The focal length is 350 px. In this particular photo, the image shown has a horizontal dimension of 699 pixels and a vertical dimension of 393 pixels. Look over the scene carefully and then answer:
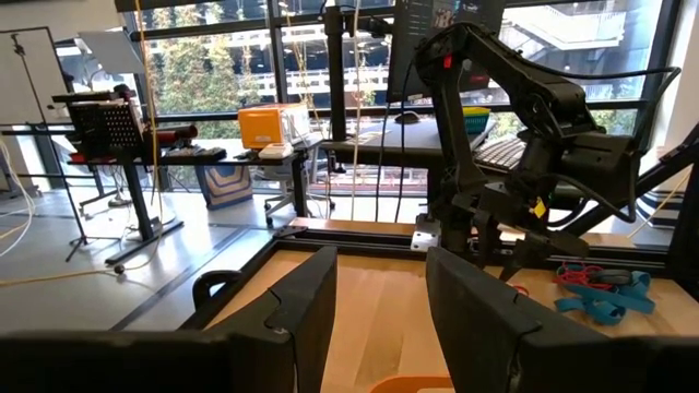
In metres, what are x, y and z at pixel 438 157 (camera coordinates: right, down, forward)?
(0.232, -0.114, 0.955)

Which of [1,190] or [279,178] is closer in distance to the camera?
[279,178]

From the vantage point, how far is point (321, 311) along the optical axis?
79 millimetres

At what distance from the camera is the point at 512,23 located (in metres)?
2.98

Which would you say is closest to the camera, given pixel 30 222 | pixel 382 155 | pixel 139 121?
pixel 382 155

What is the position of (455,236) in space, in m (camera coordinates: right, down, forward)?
(0.190, 0.067, 0.649)

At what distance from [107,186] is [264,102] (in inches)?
72.31

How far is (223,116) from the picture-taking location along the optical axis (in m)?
3.52

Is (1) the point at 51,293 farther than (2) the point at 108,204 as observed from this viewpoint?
No

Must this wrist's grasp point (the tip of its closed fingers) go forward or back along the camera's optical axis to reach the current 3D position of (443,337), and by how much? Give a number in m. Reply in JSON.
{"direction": "back", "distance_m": 0.020}

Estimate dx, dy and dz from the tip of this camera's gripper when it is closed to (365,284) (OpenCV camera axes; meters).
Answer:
(0.012, 0.125, 0.496)

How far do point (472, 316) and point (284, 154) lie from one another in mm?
2007

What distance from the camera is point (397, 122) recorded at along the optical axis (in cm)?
136.9

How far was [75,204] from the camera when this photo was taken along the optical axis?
3.39m

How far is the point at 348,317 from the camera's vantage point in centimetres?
52.6

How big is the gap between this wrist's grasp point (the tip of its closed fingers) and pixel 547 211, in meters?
0.42

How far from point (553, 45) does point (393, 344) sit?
11.034 ft

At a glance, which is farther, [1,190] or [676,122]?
[1,190]

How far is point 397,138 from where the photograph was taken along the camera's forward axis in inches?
42.55

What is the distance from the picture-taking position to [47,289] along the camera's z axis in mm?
2243

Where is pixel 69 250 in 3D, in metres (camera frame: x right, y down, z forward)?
(-2.236, 0.398, 2.760)

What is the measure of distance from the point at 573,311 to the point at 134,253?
2.94 metres

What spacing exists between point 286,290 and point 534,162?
466 mm

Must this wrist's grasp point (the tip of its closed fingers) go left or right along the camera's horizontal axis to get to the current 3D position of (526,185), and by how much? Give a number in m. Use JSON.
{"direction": "right", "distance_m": 0.212}

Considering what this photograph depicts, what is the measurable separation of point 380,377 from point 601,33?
3577mm

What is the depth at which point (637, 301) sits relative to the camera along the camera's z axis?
19.23 inches

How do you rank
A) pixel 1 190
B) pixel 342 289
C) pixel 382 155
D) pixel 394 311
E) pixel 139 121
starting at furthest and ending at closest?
1. pixel 1 190
2. pixel 139 121
3. pixel 382 155
4. pixel 342 289
5. pixel 394 311
